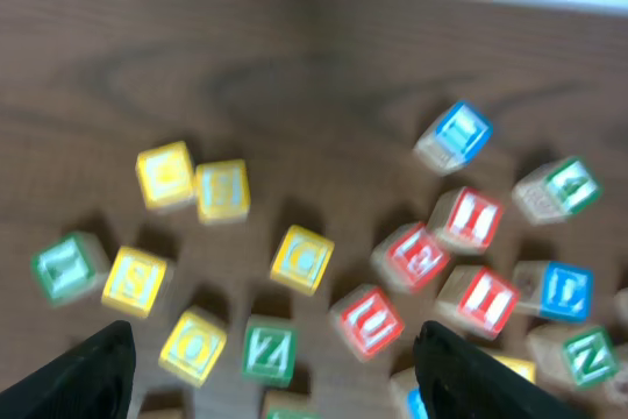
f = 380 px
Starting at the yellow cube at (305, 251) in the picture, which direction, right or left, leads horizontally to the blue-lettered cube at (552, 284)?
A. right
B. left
A

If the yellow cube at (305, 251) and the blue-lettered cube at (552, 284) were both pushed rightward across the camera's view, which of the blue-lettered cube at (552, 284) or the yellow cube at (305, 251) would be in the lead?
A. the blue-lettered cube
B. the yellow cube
A

